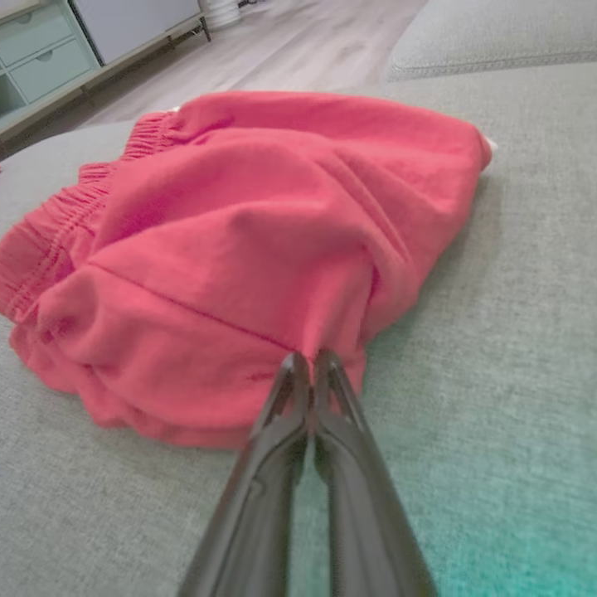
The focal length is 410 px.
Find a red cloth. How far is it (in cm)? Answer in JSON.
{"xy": [237, 247], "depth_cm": 10.4}
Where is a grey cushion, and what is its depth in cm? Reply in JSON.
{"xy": [469, 36], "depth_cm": 42.3}
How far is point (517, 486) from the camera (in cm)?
9.3
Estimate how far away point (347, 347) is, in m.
0.109
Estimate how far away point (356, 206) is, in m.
0.107
